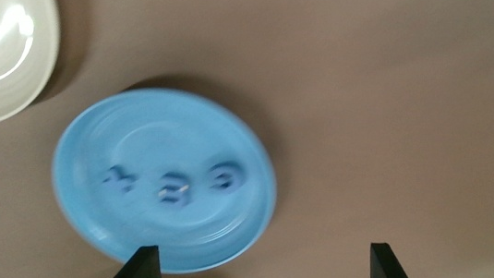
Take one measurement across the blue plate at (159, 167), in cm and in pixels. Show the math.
Physical span ≈ 19.8 cm
Opposite edges: (55, 151), (273, 207)
Span in pixels = sqrt((273 - 55)^2 + (207 - 151)^2) = 225 px
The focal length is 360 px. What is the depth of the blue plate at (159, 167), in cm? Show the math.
Distance from the camera = focal length * physical span / span in pixels = 360 * 19.8 / 225 = 31.7 cm
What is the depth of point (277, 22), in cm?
29.4
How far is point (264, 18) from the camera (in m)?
0.292
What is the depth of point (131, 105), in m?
0.309
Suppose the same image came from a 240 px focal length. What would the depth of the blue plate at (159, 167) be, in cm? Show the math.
Distance from the camera = focal length * physical span / span in pixels = 240 * 19.8 / 225 = 21.1 cm
